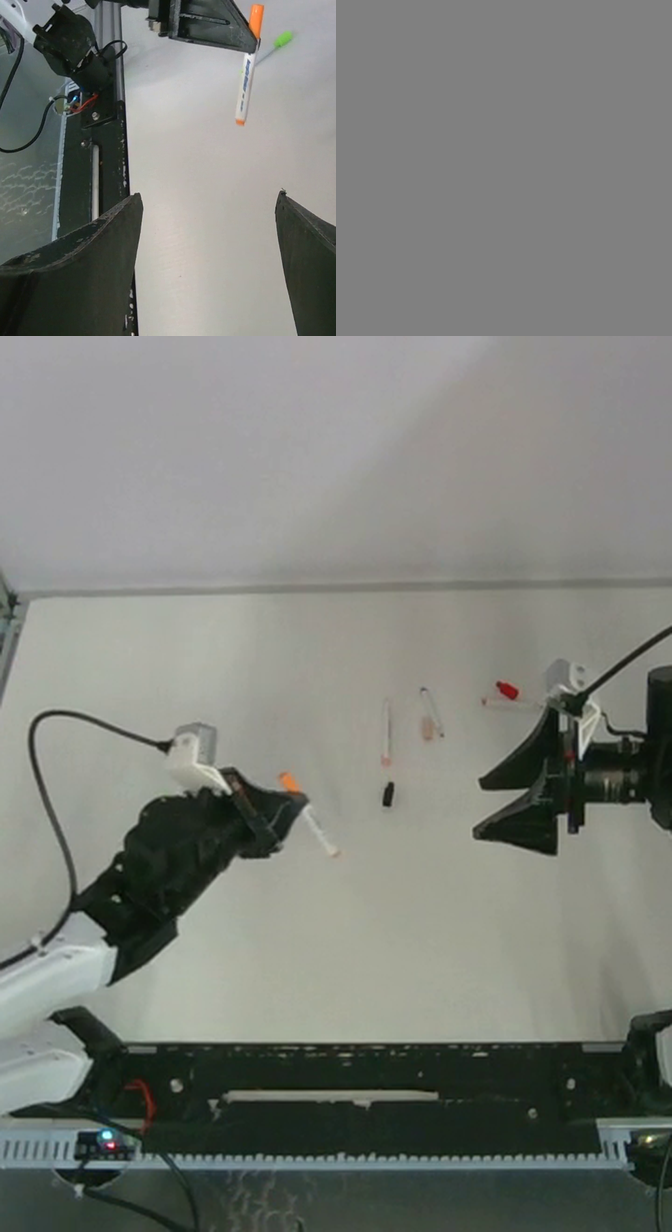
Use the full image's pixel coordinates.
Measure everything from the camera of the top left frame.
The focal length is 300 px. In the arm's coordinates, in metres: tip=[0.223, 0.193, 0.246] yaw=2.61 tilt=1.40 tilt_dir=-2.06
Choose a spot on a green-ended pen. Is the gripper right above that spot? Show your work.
Green-ended pen: at (278, 43)
Spot straight below the gripper: (265, 276)
Gap right in the picture ≈ 0.054 m
Gap up in the picture ≈ 0.364 m
Picture right, in the arm's axes = (cos(yaw), sin(yaw)) = (cos(2.61), sin(2.61)) = (-0.862, 0.507)
Picture up, in the arm's axes = (-sin(yaw), cos(yaw)) = (-0.507, -0.862)
Move = gap right · picture right + gap up · picture up = 0.054 · (-0.862, 0.507) + 0.364 · (-0.507, -0.862) = (-0.231, -0.286) m
Target = tip + move = (0.223, 0.193) + (-0.231, -0.286) = (-0.008, -0.093) m
Distance to move = √((-0.231)² + (-0.286)²) = 0.368 m
Lined up (within 0.02 m)? 0.368 ≥ 0.02, so no
